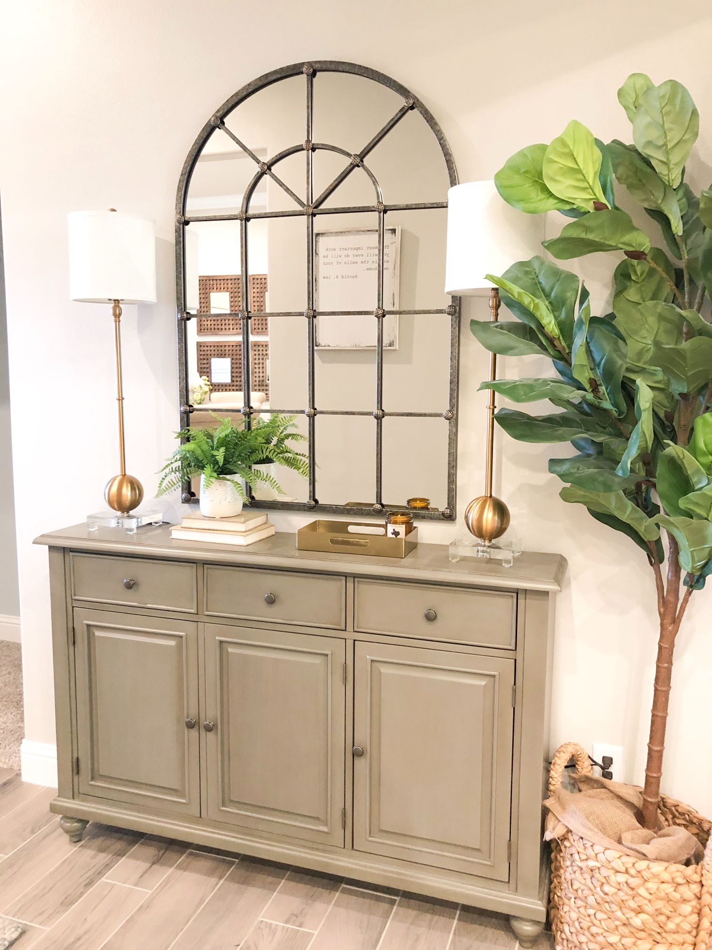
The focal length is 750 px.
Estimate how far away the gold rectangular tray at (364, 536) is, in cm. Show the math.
Endpoints: (296, 536), (417, 540)
Actual size ≈ 32.1 cm
Apparent size = √((417 − 296)² + (540 − 536)²) = 121 px
Distance = focal length × actual size ÷ apparent size = 750 × 32.1 ÷ 121 = 199.0 cm
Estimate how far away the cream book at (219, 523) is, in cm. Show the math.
Endpoints: (181, 522), (267, 521)
Actual size ≈ 24.3 cm
Apparent size = √((267 − 181)² + (522 − 521)²) = 86 px
Distance = focal length × actual size ÷ apparent size = 750 × 24.3 ÷ 86 = 211.9 cm
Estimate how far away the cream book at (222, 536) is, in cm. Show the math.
Endpoints: (170, 537), (275, 532)
Actual size ≈ 29.5 cm
Apparent size = √((275 − 170)² + (537 − 532)²) = 105 px
Distance = focal length × actual size ÷ apparent size = 750 × 29.5 ÷ 105 = 210.7 cm
